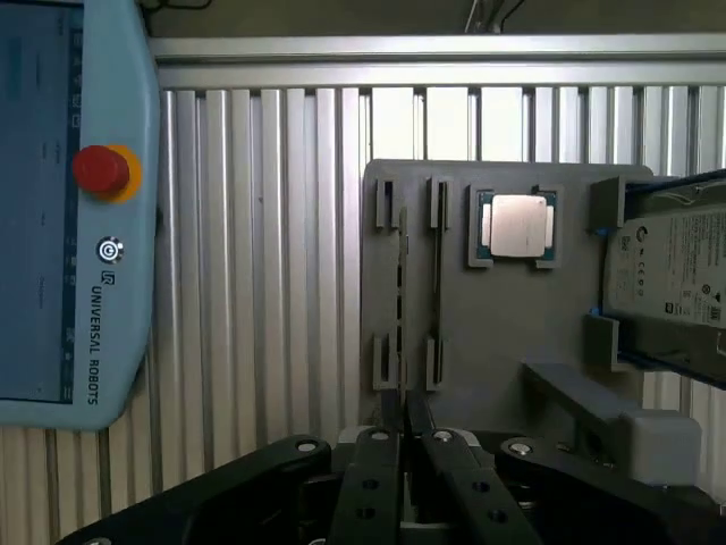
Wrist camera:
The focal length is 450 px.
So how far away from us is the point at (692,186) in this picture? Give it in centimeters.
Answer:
23.5 cm.
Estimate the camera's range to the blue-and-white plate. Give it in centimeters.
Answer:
Can't see any blue-and-white plate.
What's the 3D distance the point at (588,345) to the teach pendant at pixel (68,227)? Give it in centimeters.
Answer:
36.5 cm.
